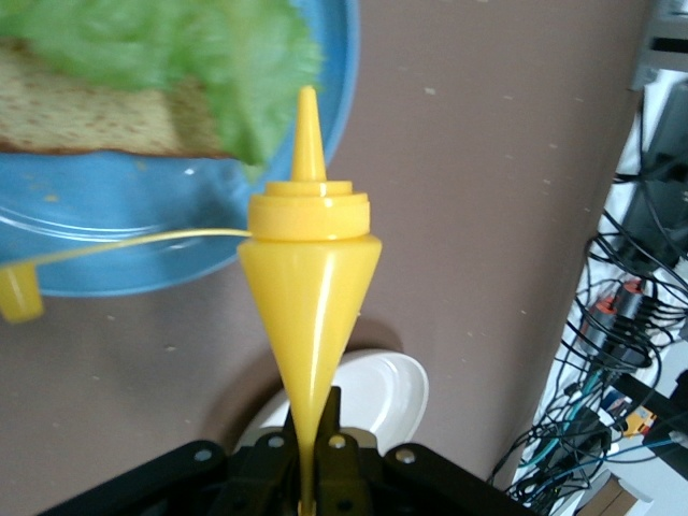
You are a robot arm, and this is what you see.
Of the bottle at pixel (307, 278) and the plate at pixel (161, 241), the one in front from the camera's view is the bottle.
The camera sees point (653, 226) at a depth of 535 mm.
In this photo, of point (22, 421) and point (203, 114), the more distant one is point (22, 421).
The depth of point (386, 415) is 408 mm.
